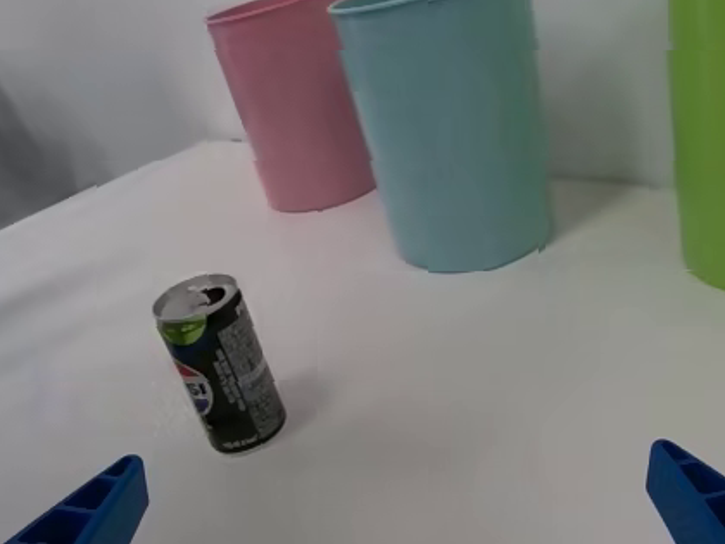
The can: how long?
11.2 centimetres.

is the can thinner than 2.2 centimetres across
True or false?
False.

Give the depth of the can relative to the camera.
38.6 centimetres.

